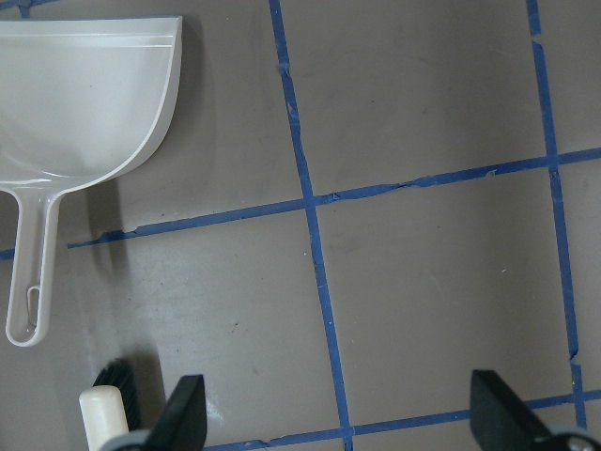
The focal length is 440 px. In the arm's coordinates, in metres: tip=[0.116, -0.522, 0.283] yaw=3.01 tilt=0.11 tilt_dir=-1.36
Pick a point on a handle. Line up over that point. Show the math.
Handle: at (28, 319)
Where the gripper would land: (326, 281)
Offset right in the picture: about -0.249 m
Offset up in the picture: about -0.016 m
Picture right, in the arm's axes = (cos(yaw), sin(yaw)) = (cos(3.01), sin(3.01)) = (-0.991, 0.131)
Picture up, in the arm's axes = (-sin(yaw), cos(yaw)) = (-0.131, -0.991)
Move = offset right * picture right + offset up * picture up = -0.249 * (-0.991, 0.131) + (-0.016) * (-0.131, -0.991) = (0.249, -0.017) m
New position = tip + move = (0.116, -0.522) + (0.249, -0.017) = (0.365, -0.539) m
Length of the move = sqrt(0.249^2 + (-0.017)^2) = 0.250 m
Lined up before the move (within 0.02 m)? 0.250 >= 0.02, so no
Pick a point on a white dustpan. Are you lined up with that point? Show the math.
White dustpan: at (88, 86)
Where the gripper would land: (326, 281)
Offset right in the picture: about -0.227 m
Offset up in the picture: about 0.198 m
Picture right, in the arm's axes = (cos(yaw), sin(yaw)) = (cos(3.01), sin(3.01)) = (-0.991, 0.131)
Picture up, in the arm's axes = (-sin(yaw), cos(yaw)) = (-0.131, -0.991)
Move = offset right * picture right + offset up * picture up = -0.227 * (-0.991, 0.131) + 0.198 * (-0.131, -0.991) = (0.199, -0.226) m
New position = tip + move = (0.116, -0.522) + (0.199, -0.226) = (0.315, -0.748) m
Length of the move = sqrt(0.199^2 + (-0.226)^2) = 0.301 m
Lined up (within 0.02 m)? 0.301 >= 0.02, so no
